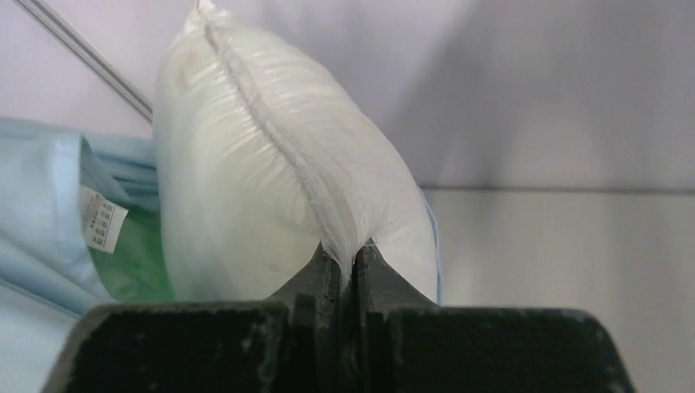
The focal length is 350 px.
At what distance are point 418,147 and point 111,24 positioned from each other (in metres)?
0.641

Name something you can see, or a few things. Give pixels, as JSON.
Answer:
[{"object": "white label", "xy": [102, 219]}, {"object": "plump pillow", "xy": [262, 180]}]

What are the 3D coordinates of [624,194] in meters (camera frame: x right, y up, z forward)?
(0.518, 0.005, 0.661)

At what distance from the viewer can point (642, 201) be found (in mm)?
643

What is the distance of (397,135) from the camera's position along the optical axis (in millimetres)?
709

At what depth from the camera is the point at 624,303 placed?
562 millimetres

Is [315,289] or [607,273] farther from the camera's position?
[607,273]

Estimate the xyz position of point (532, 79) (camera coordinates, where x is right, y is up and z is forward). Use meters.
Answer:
(0.276, 0.179, 0.533)

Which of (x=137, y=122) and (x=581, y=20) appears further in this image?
(x=137, y=122)

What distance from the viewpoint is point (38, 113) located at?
0.712 m

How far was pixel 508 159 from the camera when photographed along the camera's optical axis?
2.211 feet

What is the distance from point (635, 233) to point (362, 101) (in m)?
0.542

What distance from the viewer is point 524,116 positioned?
0.588 m

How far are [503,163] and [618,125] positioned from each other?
19.1cm

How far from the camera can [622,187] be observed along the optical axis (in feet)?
2.133

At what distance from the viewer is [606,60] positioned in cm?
47.8

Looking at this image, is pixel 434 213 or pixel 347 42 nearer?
pixel 347 42

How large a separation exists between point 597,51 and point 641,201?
33.7 cm
